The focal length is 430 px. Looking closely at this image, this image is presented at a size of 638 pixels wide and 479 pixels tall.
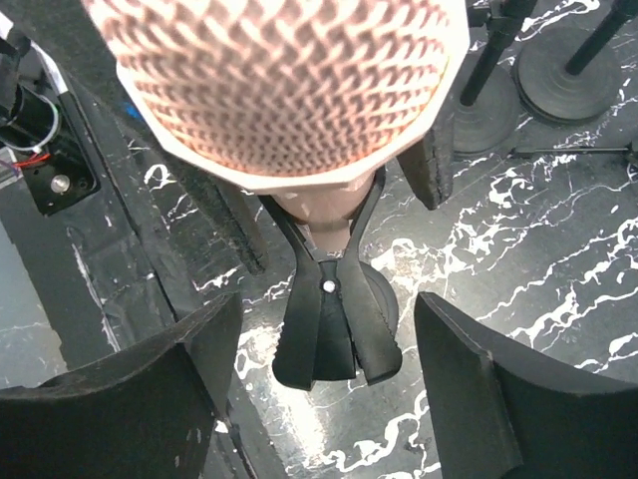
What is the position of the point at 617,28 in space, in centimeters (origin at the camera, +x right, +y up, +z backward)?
(25.6, 18.1, -36.0)

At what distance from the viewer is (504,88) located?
1.441ft

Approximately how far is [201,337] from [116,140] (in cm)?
44.8

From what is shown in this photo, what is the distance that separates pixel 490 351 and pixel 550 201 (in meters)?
0.404

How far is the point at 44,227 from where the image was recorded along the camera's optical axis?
18.58 inches

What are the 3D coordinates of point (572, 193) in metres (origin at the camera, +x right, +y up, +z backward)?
(0.260, 0.047, -0.432)

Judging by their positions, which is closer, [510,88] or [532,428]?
[532,428]

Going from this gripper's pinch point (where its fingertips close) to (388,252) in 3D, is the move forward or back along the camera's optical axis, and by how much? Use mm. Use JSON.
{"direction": "forward", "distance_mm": 288}

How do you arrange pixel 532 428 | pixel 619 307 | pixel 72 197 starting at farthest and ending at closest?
1. pixel 72 197
2. pixel 619 307
3. pixel 532 428

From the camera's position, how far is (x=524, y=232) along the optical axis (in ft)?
1.408

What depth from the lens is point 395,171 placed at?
45.1 cm

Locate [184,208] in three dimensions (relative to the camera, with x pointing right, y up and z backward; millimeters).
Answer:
(-142, 33, -463)

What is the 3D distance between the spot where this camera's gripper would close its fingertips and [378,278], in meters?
0.290

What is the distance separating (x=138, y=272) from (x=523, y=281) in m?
0.394

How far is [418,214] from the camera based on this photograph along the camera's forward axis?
0.441 m

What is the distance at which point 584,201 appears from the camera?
42.9 cm

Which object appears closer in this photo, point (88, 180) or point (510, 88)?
point (510, 88)

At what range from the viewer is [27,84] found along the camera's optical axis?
1.637 feet

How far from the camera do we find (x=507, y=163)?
44.3 cm

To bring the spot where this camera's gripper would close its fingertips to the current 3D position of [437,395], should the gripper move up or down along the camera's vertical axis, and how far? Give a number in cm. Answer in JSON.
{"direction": "down", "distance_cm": 2.2}

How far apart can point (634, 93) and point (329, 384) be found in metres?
0.440

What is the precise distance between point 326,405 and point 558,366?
0.365 meters

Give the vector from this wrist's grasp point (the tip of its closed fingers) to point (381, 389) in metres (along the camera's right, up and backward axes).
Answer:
(0.058, -0.125, -0.266)

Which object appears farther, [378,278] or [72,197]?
[72,197]

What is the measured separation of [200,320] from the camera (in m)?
0.112

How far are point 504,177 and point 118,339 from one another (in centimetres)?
43.0

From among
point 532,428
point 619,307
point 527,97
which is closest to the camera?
point 532,428
